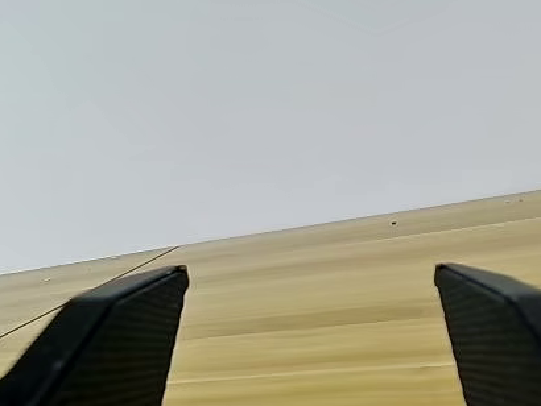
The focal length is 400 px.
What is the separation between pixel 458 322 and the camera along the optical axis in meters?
0.086

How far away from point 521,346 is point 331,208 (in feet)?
1.977

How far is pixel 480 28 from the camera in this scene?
54.7 centimetres

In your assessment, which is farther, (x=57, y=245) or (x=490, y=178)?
(x=57, y=245)

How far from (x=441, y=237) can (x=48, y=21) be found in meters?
0.679

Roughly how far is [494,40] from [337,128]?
245 millimetres

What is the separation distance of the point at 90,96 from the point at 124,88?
0.210 ft

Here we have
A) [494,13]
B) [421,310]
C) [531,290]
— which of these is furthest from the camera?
[494,13]

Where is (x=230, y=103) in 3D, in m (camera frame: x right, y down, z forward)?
(-0.063, -0.158, 0.656)

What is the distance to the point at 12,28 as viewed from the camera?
0.693 m

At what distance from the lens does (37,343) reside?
0.062m

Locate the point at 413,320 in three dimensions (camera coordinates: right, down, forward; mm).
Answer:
(113, 93, 302)

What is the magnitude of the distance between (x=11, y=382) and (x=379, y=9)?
0.626m

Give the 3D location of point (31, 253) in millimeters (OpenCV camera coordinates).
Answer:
(-455, 99, 798)

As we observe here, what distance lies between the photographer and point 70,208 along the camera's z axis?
763mm

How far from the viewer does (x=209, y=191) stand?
2.310 ft

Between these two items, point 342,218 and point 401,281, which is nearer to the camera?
point 401,281

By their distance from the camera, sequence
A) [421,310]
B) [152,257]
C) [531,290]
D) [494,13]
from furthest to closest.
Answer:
[152,257], [494,13], [421,310], [531,290]

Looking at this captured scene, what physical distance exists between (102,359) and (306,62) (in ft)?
1.976

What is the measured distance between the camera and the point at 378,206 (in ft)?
2.102

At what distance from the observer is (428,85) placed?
581 mm

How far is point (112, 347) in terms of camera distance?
0.223 ft

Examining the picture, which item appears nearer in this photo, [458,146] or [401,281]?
[401,281]
